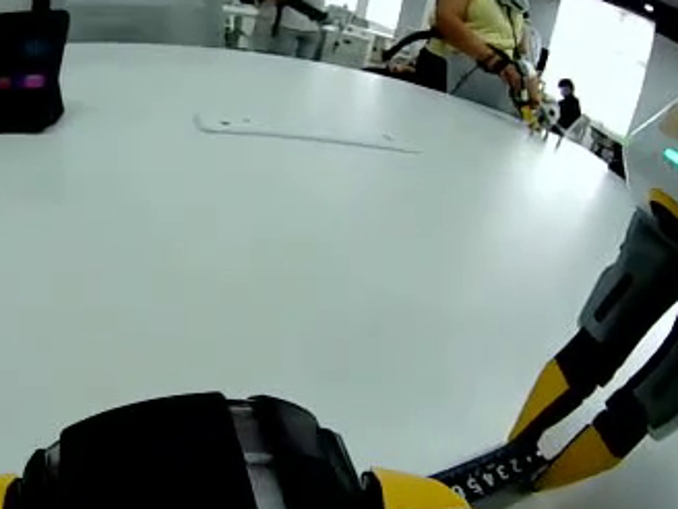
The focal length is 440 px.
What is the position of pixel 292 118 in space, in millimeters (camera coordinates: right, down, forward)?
(-57, -186, 583)

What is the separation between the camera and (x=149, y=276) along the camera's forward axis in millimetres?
237

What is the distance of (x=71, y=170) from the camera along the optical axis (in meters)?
0.311

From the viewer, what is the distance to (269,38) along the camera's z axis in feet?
8.884

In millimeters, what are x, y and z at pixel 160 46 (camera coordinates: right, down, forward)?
(-388, -501, 890)

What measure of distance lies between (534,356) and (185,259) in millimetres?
254

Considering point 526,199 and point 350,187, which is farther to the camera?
point 526,199

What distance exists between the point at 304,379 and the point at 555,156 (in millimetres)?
1169

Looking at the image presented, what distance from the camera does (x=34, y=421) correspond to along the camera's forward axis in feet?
0.459

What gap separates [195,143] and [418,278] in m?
0.261

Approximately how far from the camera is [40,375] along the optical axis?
0.519 ft

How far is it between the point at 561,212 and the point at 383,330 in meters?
0.528

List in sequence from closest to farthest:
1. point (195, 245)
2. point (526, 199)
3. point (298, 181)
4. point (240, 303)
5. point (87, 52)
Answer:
point (240, 303), point (195, 245), point (298, 181), point (526, 199), point (87, 52)

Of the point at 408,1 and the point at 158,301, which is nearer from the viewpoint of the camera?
the point at 158,301

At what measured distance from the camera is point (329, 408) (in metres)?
0.203

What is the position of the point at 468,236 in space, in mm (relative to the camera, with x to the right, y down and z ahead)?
(131, -18, 426)

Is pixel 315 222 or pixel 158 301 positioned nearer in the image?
pixel 158 301

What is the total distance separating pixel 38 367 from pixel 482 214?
46.5 centimetres

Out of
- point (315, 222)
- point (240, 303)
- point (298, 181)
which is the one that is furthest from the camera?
point (298, 181)

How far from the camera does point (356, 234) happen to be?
1.162 feet

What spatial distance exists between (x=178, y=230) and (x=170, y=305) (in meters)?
0.076

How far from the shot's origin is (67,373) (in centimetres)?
16.6

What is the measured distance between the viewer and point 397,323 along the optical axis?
0.274 m
